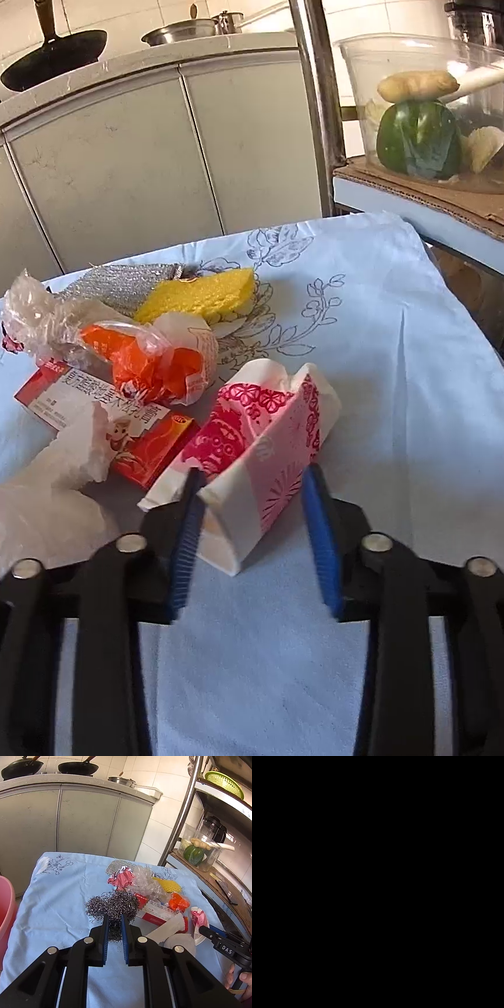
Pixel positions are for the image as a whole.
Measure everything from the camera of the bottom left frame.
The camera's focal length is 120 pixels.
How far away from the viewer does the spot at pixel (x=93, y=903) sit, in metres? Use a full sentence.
The estimated depth of the spot at pixel (x=93, y=903) from the camera is 0.129 m.
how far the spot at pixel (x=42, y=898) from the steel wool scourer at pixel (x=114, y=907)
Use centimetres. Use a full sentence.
A straight line from the spot at pixel (x=42, y=898) to the steel wool scourer at pixel (x=114, y=907) would be 15.8 cm long.
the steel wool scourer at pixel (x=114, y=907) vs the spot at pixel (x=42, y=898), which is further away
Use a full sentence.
Comparing the steel wool scourer at pixel (x=114, y=907) with the spot at pixel (x=42, y=898), the object at greater depth is the spot at pixel (x=42, y=898).
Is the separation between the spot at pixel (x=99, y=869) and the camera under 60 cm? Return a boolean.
True
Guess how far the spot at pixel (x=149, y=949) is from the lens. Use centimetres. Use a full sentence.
The spot at pixel (x=149, y=949) sits 6.7 cm from the camera.
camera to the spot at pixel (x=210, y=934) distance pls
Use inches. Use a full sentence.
The spot at pixel (x=210, y=934) is at a depth of 6.7 in.
